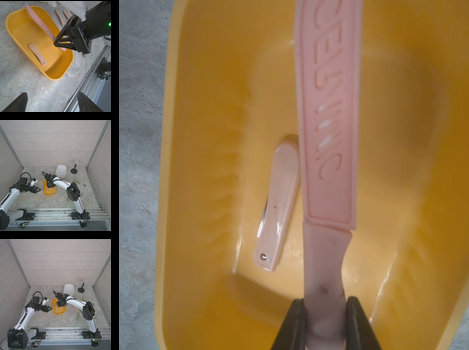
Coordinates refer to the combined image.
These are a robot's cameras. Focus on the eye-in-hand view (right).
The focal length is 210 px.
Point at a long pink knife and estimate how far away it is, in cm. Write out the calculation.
Location: (328, 118)
Endpoints: (301, 175), (356, 176)
Size in pixels = sqrt((356 - 301)^2 + (176 - 175)^2) = 55 px
True size ≈ 1.9 cm
Depth = focal length * true size / size in pixels = 210 * 1.9 / 55 = 7.3 cm
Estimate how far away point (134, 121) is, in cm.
18.4
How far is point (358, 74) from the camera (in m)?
0.064
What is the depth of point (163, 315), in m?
0.135
